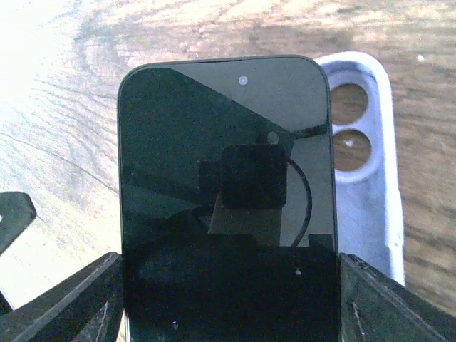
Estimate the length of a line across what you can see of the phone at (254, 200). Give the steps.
Real size ~ 7.1 cm
Endpoints: (120, 206), (334, 197)
Size in the image = sqrt((334 - 120)**2 + (206 - 197)**2) = 214 px
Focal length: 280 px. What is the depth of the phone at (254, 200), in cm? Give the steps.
Distance from the camera = focal length * real size / size in the image = 280 * 7.1 / 214 = 9.3 cm
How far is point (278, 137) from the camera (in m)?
0.090
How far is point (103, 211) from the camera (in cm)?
19.9
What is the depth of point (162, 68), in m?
0.096
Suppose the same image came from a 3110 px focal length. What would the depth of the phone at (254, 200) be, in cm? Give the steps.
Distance from the camera = focal length * real size / size in the image = 3110 * 7.1 / 214 = 103.2 cm
